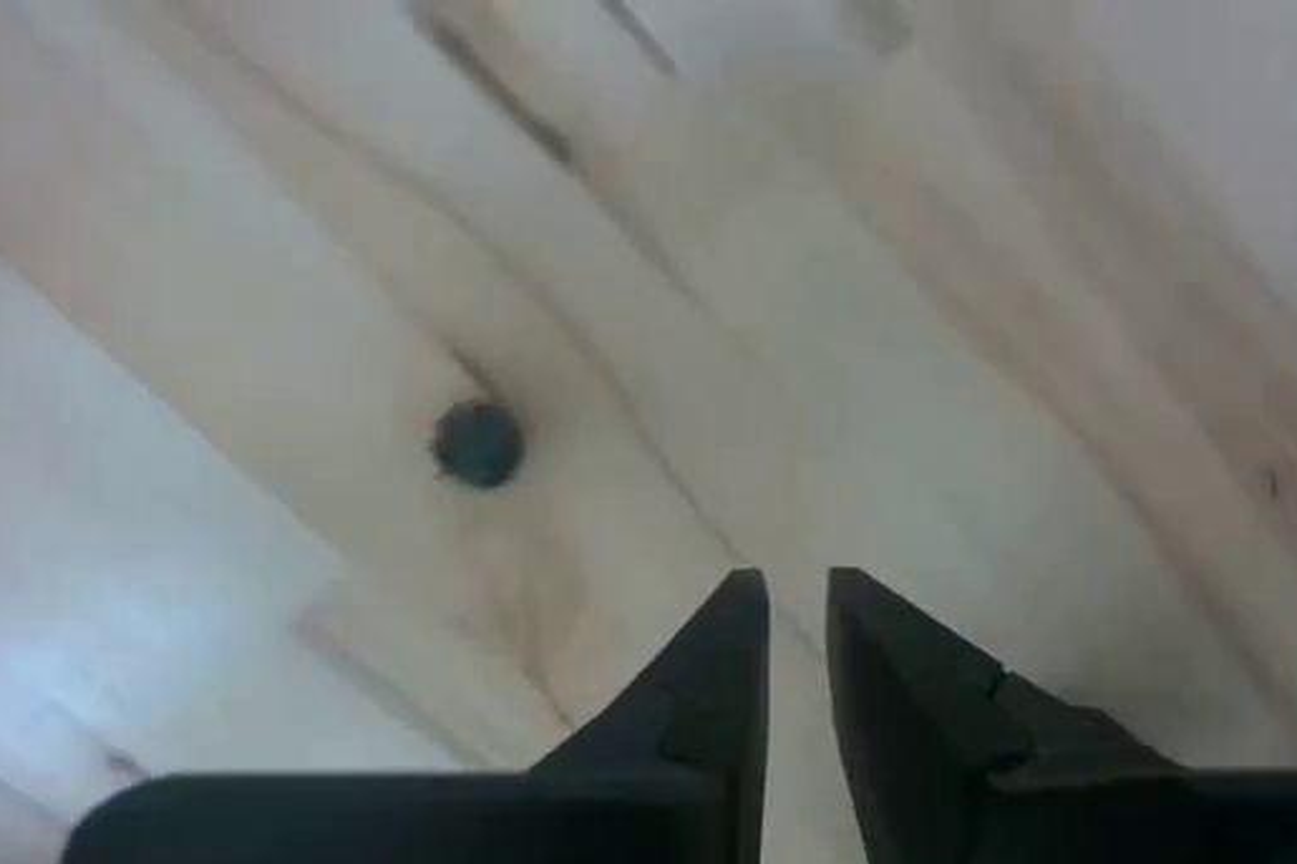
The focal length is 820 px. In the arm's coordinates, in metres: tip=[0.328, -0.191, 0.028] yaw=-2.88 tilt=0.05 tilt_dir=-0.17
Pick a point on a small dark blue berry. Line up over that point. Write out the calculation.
Small dark blue berry: at (477, 444)
Spot straight below the gripper: (788, 490)
Error right in the image ≈ -0.052 m
Error up in the image ≈ 0.010 m
Image right, in the arm's axes = (cos(yaw), sin(yaw)) = (cos(-2.88), sin(-2.88)) = (-0.966, -0.259)
Image up, in the arm's axes = (-sin(yaw), cos(yaw)) = (0.259, -0.966)
Move = error right * image right + error up * image up = -0.052 * (-0.966, -0.259) + 0.010 * (0.259, -0.966) = (0.053, 0.004) m
New position = tip + move = (0.328, -0.191) + (0.053, 0.004) = (0.381, -0.187) m
Length of the move = sqrt(0.053^2 + 0.004^2) = 0.053 m
Lined up before moving (within 0.02 m)? 0.053 >= 0.02, so no
